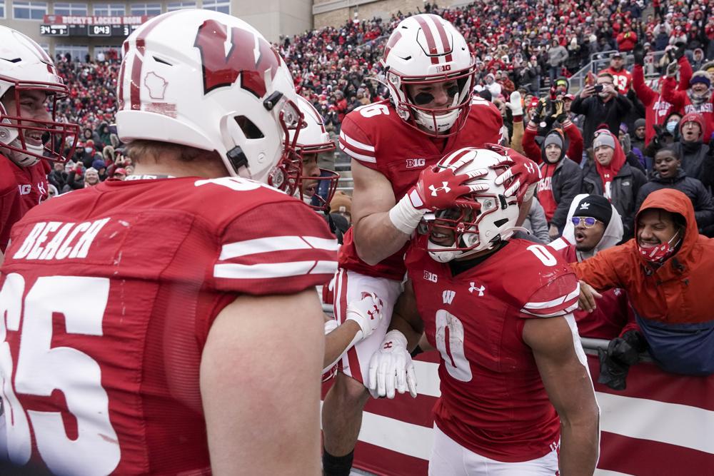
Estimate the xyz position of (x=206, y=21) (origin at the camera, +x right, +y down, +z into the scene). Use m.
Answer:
(-0.33, -0.48, 1.30)

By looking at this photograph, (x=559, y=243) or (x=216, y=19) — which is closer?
(x=216, y=19)

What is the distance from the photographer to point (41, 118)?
3004mm

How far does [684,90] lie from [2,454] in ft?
30.3

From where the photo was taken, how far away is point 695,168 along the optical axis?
619 cm

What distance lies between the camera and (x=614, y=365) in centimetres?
309

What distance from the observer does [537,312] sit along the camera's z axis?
2.13 meters

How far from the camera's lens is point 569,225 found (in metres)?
4.46

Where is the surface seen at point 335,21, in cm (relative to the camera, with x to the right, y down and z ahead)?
(-145, -1447, 3922)

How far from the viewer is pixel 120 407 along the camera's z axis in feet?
3.26

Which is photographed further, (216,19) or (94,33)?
(94,33)

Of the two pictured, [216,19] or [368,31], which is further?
[368,31]

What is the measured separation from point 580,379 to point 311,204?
6.77ft

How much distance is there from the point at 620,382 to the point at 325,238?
2.61 m

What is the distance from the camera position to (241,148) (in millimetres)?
1321

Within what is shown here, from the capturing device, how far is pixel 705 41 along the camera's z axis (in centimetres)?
1334

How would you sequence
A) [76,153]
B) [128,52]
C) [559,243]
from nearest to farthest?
[128,52] < [559,243] < [76,153]

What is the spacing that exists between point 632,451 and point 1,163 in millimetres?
3519

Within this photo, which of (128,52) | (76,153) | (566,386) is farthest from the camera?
(76,153)

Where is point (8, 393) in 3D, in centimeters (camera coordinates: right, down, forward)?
(-66, 30, 112)

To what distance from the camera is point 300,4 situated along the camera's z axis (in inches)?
1560

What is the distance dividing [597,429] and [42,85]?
295 centimetres

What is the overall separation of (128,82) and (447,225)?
1.36 metres
